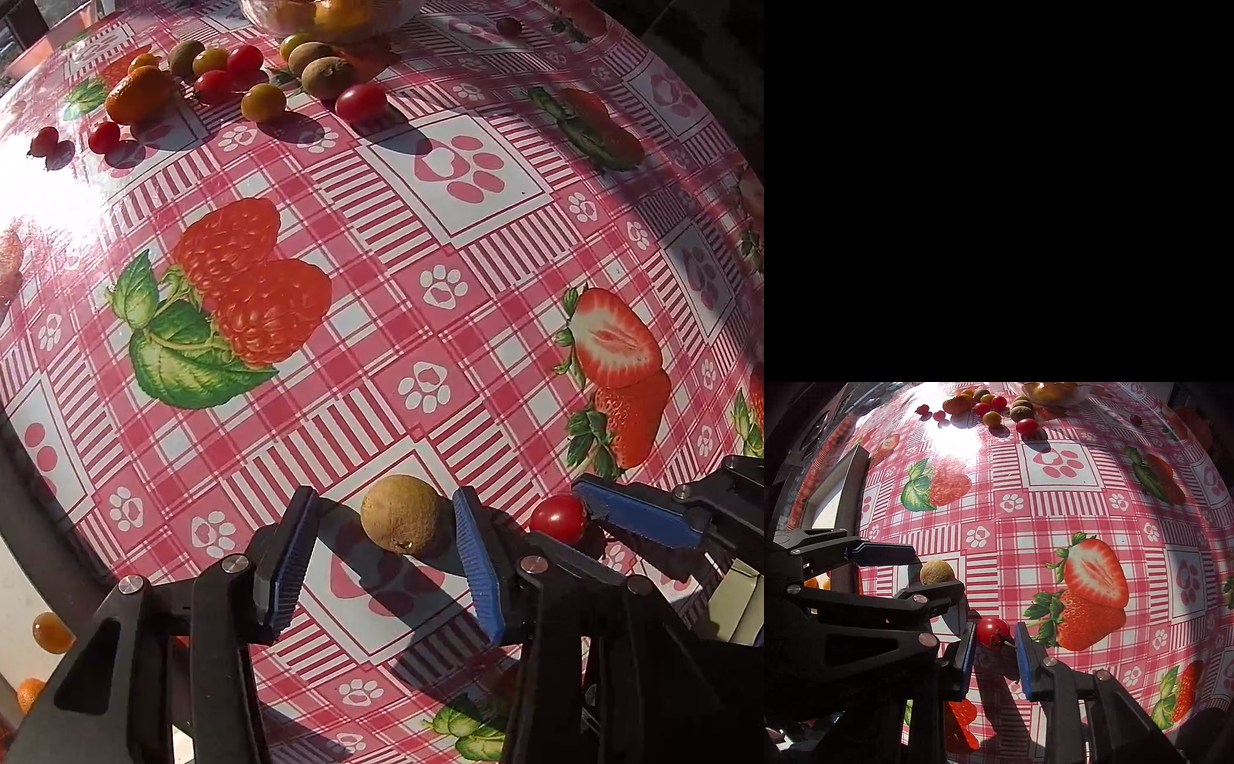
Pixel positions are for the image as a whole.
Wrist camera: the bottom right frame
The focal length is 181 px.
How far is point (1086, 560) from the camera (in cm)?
12.4
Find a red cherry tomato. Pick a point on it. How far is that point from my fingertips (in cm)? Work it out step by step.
Where the fingertips would meet: at (996, 632), depth ~ 12.9 cm
Red cherry tomato: at (992, 632), depth ~ 11.2 cm
Ahead = object depth - fingertip depth = 11.2 - 12.9 = -1.7 cm
Right of the fingertips ~ -0.2 cm
Down from the fingertips ~ -0.5 cm
Distance = sqrt(ahead**2 + right**2 + down**2) = sqrt((-1.7)**2 + (-0.2)**2 + (-0.5)**2) = 1.8 cm
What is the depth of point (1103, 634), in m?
0.115
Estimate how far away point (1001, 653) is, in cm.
12.9
